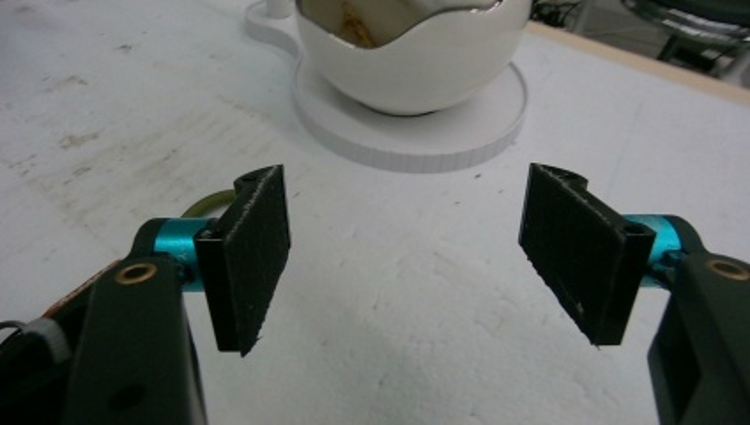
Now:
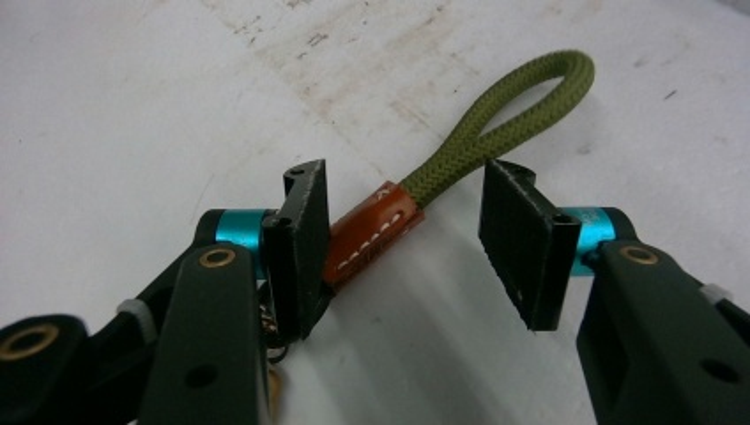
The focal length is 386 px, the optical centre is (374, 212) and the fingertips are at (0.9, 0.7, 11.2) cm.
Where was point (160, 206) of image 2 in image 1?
out of view
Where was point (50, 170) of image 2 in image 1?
out of view
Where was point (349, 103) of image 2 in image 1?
[100, 212]
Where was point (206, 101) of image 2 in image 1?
out of view
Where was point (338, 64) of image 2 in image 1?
[97, 187]
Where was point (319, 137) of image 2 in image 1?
[73, 236]
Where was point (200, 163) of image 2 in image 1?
out of view
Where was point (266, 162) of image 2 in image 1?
[23, 257]
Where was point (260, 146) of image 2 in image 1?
[21, 246]
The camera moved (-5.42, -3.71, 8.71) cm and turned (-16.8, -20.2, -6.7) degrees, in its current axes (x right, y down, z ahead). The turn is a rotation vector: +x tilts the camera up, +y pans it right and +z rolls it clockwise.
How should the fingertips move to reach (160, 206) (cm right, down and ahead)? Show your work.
In image 1: out of view, so can't triangulate
Estimated depth ~ 14.0 cm
Right of the camera = (x - centre x) * depth / focal length = (160 - 374) * 14.0 / 386 = -7.8 cm
Down from the camera = (y - centre y) * depth / focal length = (206 - 212) * 14.0 / 386 = -0.2 cm
Offset = (right, down, depth) - fingertips = (-7.8, -0.2, 14.0) - (0.9, 0.7, 11.2) = (-8.7, -0.9, 2.8) cm
Is that point where the fingertips would close? no
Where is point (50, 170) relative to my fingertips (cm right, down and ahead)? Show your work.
In image 1: out of view, so can't triangulate
Estimated depth ~ 16.0 cm
Right of the camera ~ -13.6 cm
Down from the camera ~ -1.7 cm
Offset = (right, down, depth) - fingertips = (-13.6, -1.7, 16.0) - (0.9, 0.7, 11.2) = (-14.5, -2.4, 4.8) cm
Is that point where the fingertips would close? no
